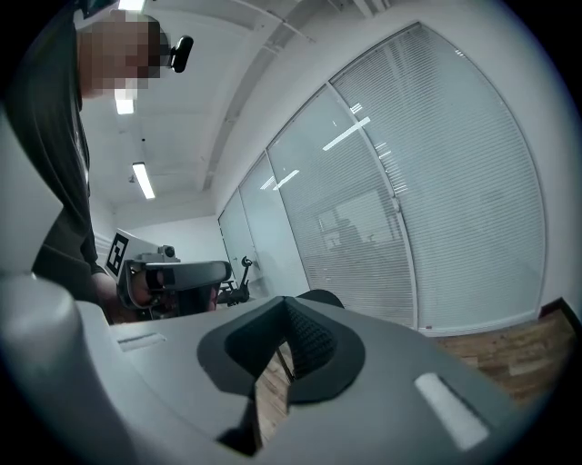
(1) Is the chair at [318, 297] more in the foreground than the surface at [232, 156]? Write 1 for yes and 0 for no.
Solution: 1
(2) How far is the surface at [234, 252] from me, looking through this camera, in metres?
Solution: 3.589
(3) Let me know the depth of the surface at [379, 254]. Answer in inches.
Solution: 38.5
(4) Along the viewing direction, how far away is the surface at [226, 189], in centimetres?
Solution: 306.0
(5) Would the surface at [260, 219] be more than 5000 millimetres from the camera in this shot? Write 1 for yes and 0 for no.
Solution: 0
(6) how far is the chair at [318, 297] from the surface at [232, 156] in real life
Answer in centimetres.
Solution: 302.5
